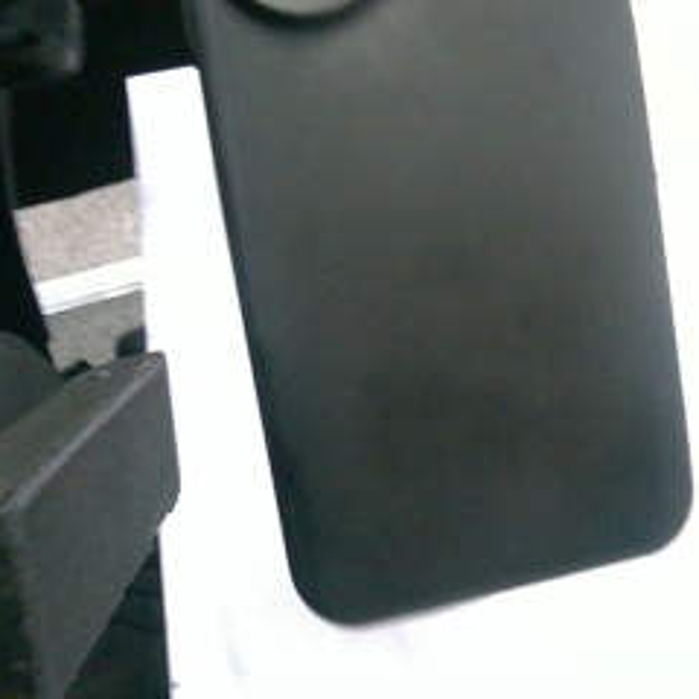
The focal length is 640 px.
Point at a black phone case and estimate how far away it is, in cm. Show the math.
Position in the image: (429, 123)
Endpoints: (246, 317), (659, 242)
Size in pixels = sqrt((659 - 246)**2 + (317 - 242)**2) = 420 px
Physical size ~ 7.8 cm
Distance = focal length * physical size / size in pixels = 640 * 7.8 / 420 = 11.9 cm
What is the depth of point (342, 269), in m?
0.113
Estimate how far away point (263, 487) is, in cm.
23.5
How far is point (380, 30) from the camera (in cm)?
11.2
